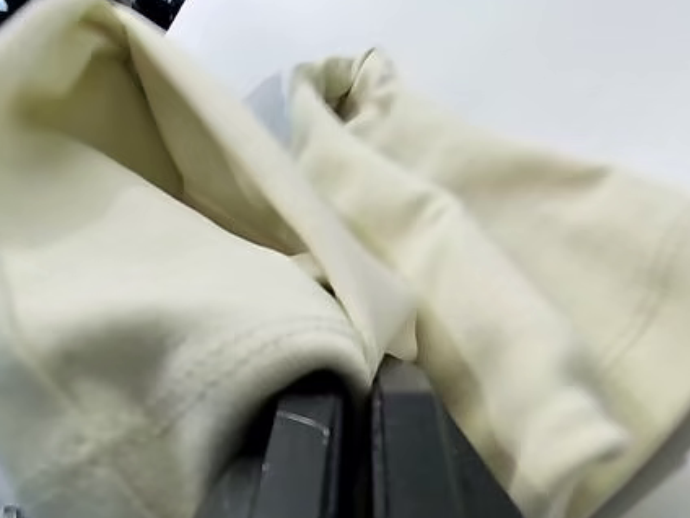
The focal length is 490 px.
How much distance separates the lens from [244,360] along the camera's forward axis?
6.9 centimetres

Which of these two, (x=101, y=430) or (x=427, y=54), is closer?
(x=101, y=430)

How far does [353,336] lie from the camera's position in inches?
2.98

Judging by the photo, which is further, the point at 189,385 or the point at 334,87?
the point at 334,87

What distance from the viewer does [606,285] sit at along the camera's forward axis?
0.344 ft

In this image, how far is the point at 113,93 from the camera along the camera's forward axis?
0.135 m

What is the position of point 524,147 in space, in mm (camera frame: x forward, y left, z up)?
(140, -49, 30)

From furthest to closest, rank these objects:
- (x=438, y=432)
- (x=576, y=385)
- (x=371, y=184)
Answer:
(x=371, y=184)
(x=576, y=385)
(x=438, y=432)

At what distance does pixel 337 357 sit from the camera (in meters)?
0.071

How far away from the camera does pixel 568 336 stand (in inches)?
3.78

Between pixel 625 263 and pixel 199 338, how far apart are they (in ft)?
0.288

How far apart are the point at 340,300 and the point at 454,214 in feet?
0.183

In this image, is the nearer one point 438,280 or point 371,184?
point 438,280

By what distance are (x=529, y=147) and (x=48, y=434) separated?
5.05 inches

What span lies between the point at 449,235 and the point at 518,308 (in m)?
0.032

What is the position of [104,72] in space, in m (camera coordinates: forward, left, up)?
(0.133, 0.059, 0.045)

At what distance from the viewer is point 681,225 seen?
100 mm

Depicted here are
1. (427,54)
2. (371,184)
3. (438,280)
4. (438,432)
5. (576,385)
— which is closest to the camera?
(438,432)

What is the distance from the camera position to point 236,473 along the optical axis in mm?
59

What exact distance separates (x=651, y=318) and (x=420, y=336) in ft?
0.151

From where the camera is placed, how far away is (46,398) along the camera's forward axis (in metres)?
0.072

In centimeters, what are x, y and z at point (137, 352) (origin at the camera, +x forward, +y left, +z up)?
(7.5, 3.1, -1.4)

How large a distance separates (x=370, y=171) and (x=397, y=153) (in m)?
0.021
